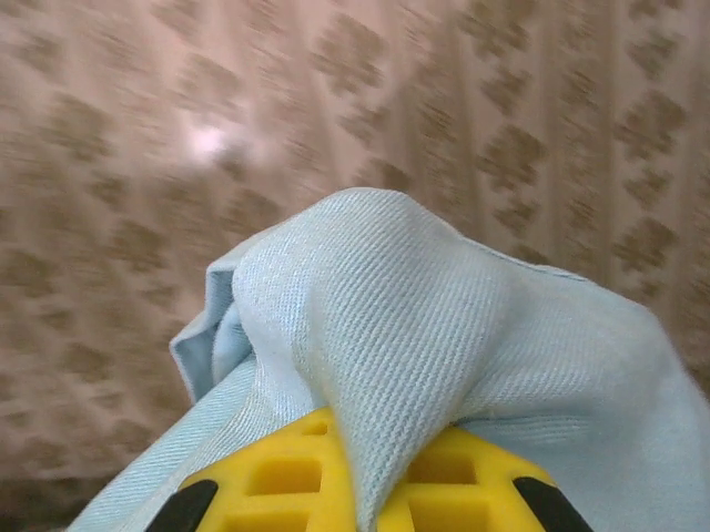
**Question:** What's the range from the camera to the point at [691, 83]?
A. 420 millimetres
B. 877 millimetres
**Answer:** A. 420 millimetres

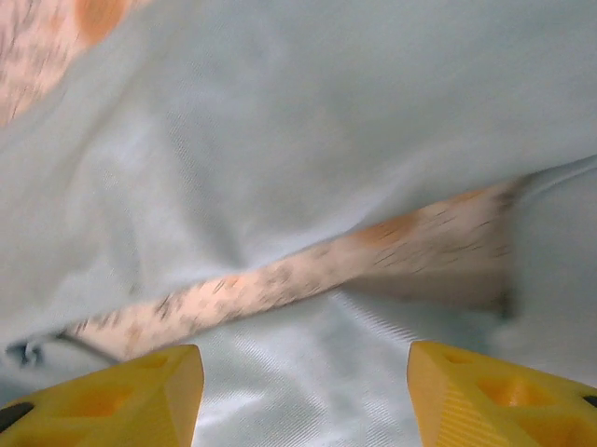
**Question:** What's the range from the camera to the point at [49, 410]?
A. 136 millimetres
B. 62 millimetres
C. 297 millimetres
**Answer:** B. 62 millimetres

